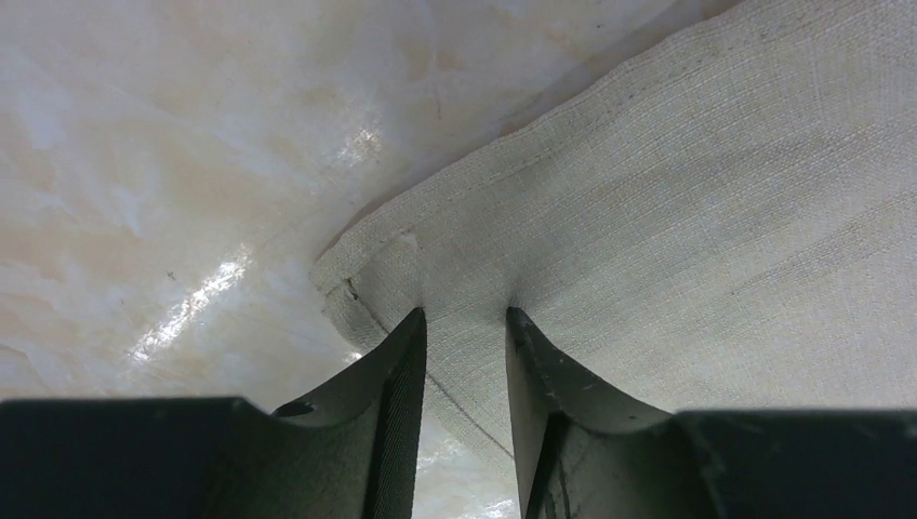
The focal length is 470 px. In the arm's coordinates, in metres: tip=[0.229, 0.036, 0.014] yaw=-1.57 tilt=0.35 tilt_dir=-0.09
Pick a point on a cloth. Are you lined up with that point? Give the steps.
Cloth: at (686, 216)
Spot straight below the gripper: (466, 318)
Offset right in the picture ≈ 0.061 m
Offset up in the picture ≈ 0.037 m
Picture right, in the arm's axes = (cos(yaw), sin(yaw)) = (cos(-1.57), sin(-1.57)) = (0.001, -1.000)
Picture up, in the arm's axes = (-sin(yaw), cos(yaw)) = (1.000, 0.001)
Move = offset right × picture right + offset up × picture up = 0.061 × (0.001, -1.000) + 0.037 × (1.000, 0.001) = (0.037, -0.061) m
Target = tip + move = (0.229, 0.036) + (0.037, -0.061) = (0.266, -0.025) m
Length of the move = √(0.037² + (-0.061)²) = 0.071 m
Lined up (within 0.02 m)? 0.071 ≥ 0.02, so no
